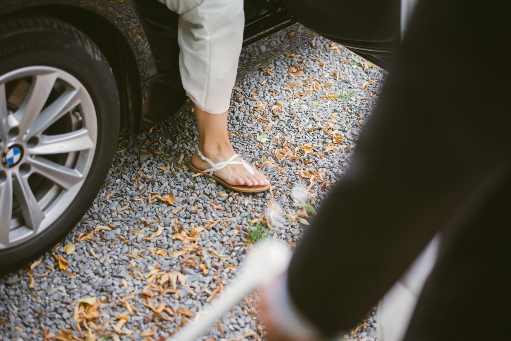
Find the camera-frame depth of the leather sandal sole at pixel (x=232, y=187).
about 135.1 cm
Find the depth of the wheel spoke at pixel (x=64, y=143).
about 105.2 cm
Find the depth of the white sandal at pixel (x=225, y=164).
about 136.6 cm
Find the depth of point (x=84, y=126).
about 106.2 cm
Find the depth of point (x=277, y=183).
about 142.5 cm
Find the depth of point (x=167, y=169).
about 139.4 cm
